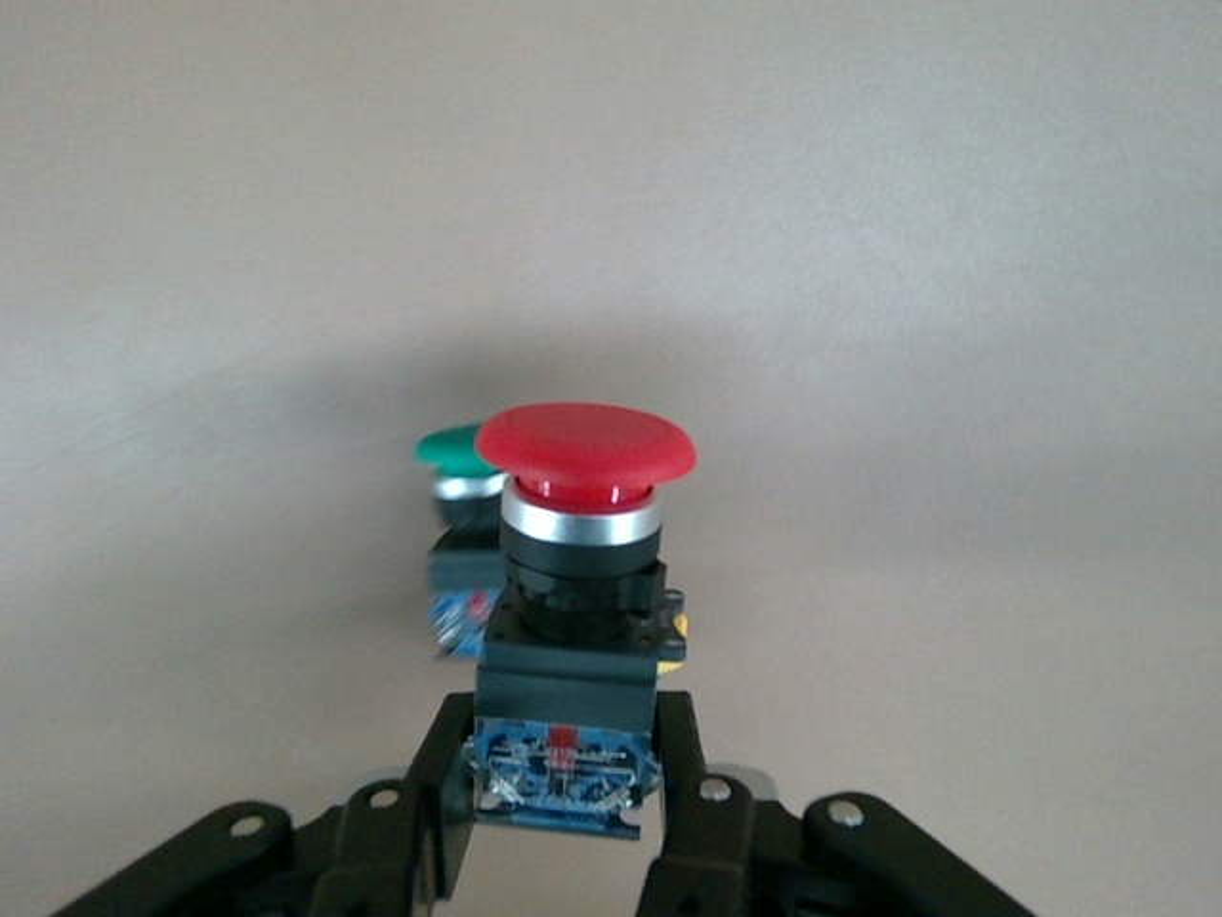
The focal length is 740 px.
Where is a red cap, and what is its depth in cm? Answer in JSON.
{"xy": [575, 457], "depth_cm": 12.6}
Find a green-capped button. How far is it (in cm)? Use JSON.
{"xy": [447, 449], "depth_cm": 24.6}
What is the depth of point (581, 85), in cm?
24.7
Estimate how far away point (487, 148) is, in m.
0.25
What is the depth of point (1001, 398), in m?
0.26
